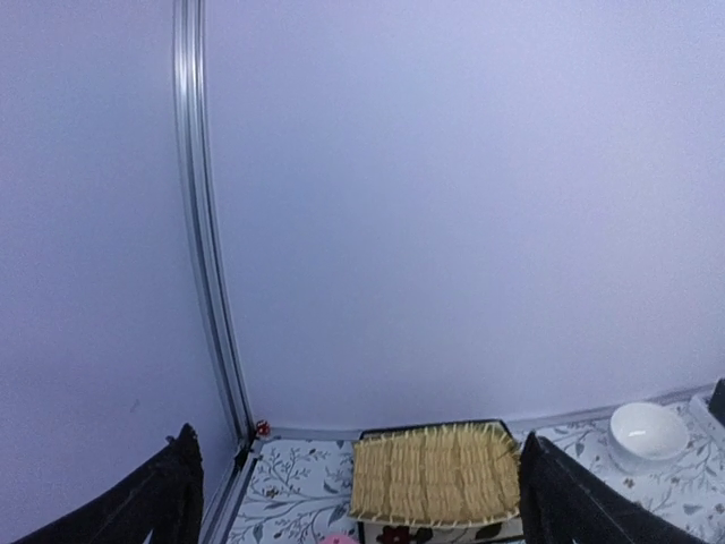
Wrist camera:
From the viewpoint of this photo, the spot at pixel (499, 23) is 37.7 cm away.
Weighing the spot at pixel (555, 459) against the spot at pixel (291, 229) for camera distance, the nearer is the spot at pixel (555, 459).
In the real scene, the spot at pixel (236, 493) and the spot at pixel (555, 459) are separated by 47.7 cm, point to point.
